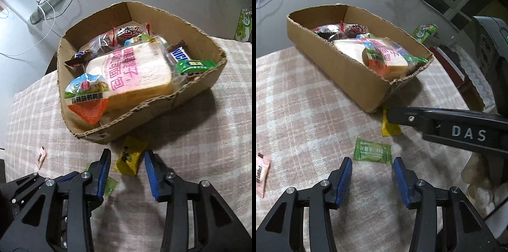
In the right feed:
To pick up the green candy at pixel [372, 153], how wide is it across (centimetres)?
Roughly 2.3 cm.
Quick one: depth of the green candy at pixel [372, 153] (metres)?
Close to 0.137 m.
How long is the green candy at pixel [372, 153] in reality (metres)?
It comes to about 0.046 m.
